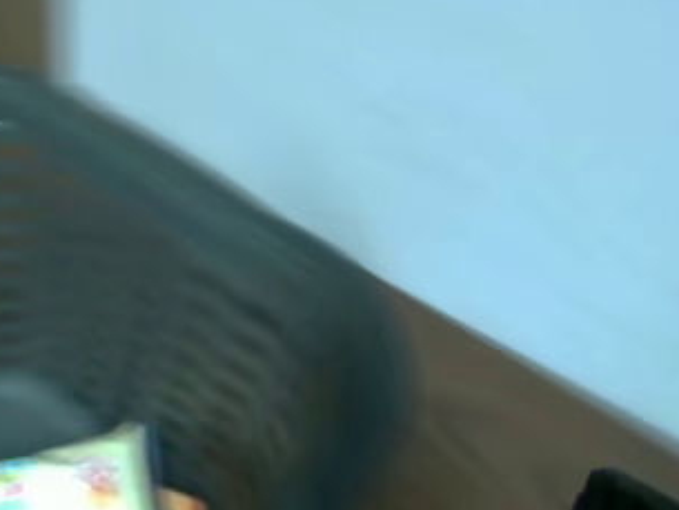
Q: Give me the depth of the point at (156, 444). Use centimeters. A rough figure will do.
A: That's 47 centimeters.
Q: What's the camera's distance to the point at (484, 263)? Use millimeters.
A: 642 millimeters from the camera.
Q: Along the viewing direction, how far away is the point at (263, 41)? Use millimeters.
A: About 609 millimeters.
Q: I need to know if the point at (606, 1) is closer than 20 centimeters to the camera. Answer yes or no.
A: No
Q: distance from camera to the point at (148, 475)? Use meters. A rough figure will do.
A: I'd estimate 0.45 meters.
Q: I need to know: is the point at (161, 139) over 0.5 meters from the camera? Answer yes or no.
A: Yes
